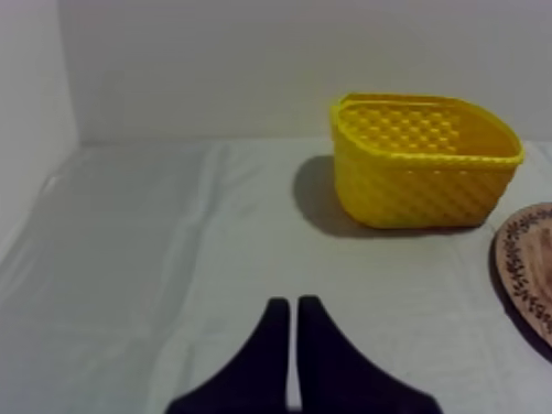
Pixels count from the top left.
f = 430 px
Length of the straight line joining the basket at 420,176 and pixel 152,271? In centimeters, please.
29.8
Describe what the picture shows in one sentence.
A yellow plastic basket sits on a pale covered surface near a white wall, with a round brown patterned object partly visible at the right and dark gripper fingers at the bottom.
Does pixel 461,384 or pixel 101,304 sit farther from the camera?
pixel 101,304
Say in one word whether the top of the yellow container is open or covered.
Open
Tell me the distance from the viewpoint to the basket at 420,176. In centimeters, please.
41.8
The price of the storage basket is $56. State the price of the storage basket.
$56
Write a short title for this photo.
Yellow basket on a pale surface
Checking: how far is pixel 380,51 from my camera right now? In centimeters, please.
63.6
